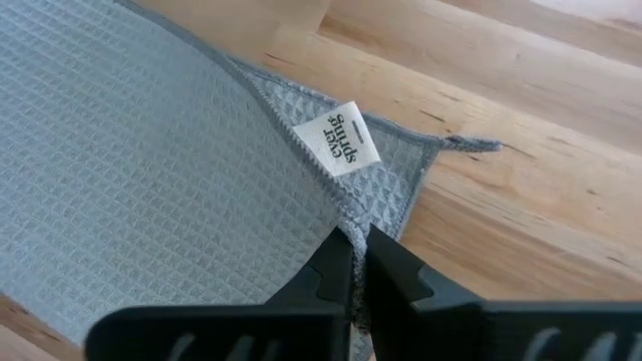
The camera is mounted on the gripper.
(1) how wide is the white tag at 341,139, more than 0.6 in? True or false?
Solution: true
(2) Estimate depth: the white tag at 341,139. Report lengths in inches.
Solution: around 7 in
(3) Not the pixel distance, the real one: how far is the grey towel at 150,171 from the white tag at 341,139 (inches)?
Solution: around 4 in
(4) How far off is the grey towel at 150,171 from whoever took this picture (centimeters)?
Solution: around 18 cm
